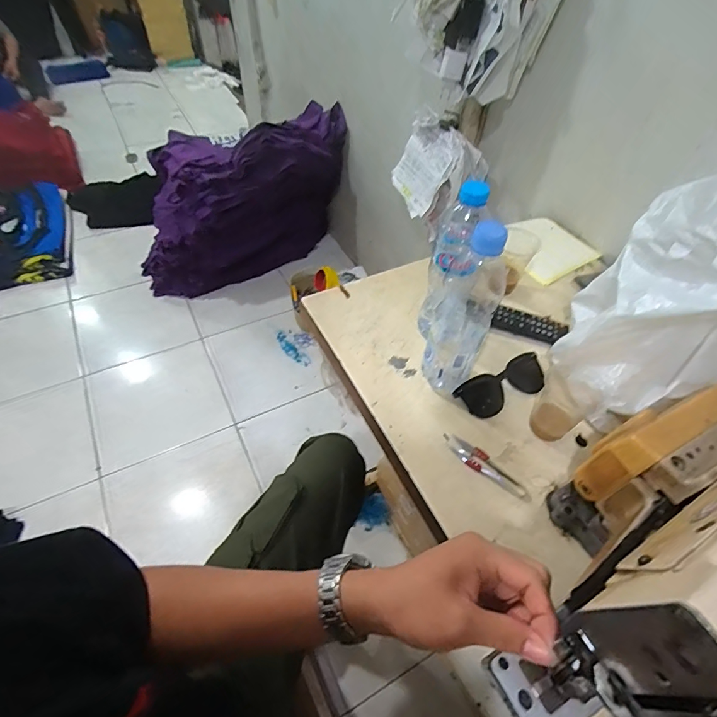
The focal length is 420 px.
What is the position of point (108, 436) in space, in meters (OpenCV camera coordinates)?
(-0.733, 0.230, 1.223)

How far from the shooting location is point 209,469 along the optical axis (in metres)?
1.239

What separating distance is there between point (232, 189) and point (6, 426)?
97.9 cm

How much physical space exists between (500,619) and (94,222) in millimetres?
2031

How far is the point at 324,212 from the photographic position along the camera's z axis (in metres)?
1.741

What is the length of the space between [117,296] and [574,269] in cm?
152.9

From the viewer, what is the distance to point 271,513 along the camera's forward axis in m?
0.590

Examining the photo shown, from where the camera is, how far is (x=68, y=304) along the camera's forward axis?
5.005 feet

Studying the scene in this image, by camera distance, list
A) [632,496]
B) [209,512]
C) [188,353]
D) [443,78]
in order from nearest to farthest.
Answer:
1. [632,496]
2. [443,78]
3. [209,512]
4. [188,353]

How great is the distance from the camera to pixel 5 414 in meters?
1.230

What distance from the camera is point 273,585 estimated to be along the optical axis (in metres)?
0.350

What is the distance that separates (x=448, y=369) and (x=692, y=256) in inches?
10.72

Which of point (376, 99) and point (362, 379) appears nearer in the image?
point (362, 379)

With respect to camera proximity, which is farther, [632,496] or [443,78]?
[443,78]

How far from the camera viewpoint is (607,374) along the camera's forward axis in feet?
1.651

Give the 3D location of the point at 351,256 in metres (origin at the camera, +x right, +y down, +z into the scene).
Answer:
(-0.028, -0.430, 1.763)

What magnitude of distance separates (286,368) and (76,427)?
651 mm

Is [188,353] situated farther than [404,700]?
Yes

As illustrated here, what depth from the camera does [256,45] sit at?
2.104 m

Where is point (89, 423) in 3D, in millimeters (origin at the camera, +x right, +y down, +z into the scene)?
(-811, 195, 1258)

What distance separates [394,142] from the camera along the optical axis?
1584 mm

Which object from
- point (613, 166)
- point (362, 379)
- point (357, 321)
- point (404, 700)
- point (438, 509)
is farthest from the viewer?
point (404, 700)

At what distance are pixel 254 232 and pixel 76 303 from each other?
0.709 m
